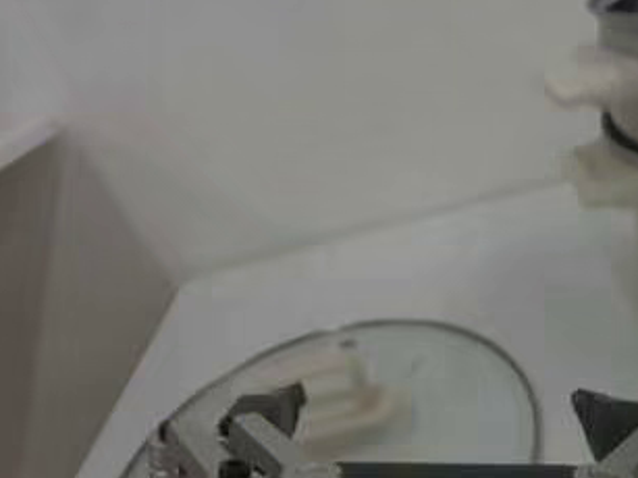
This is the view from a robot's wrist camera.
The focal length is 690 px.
greater camera distance (the point at (283,246), the point at (441,337)) = point at (283,246)
nearest to cam (the point at (620,262)|the point at (468,82)) = point at (620,262)
camera-to-lid at (433,387) distance (cm) = 46.4
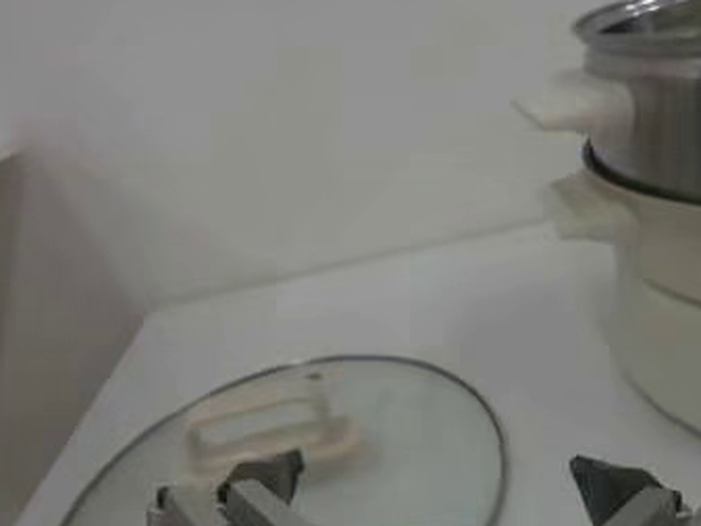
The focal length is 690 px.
greater camera distance (the point at (254,433), the point at (73,412)) = point at (73,412)
nearest to cam (the point at (335,346)|the point at (319,421)) = point at (319,421)
camera-to-point at (487,331) distance (cm) = 53.2
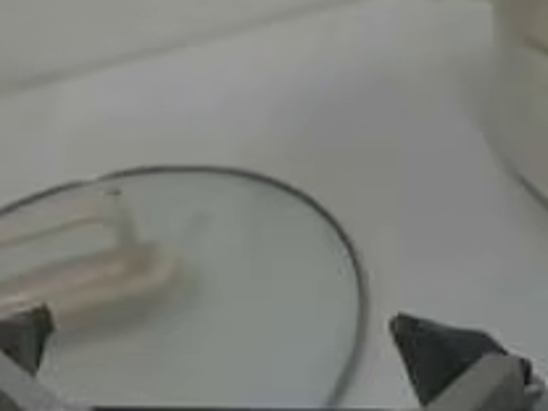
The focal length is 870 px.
greater camera distance (the point at (183,235), the point at (75,246)) = point at (183,235)
nearest to cam (the lid at (241,285)|the point at (248,56)) = lid at (241,285)
camera-to-point at (140,1) distance (cm) = 68.1
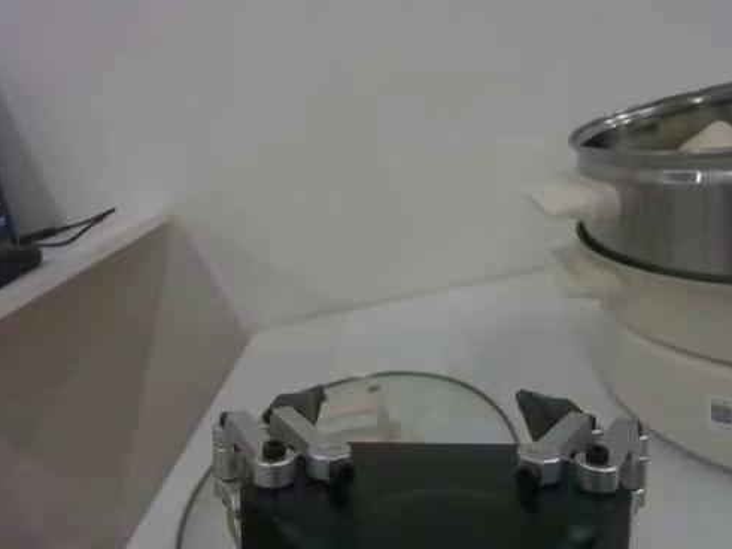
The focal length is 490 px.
greater camera distance (the lid at (453,403), the point at (579,193)) = lid at (453,403)
nearest to cam (the point at (595,281)|the point at (131,472)) = point at (595,281)
camera-to-point at (497,345) distance (cm) = 53.2
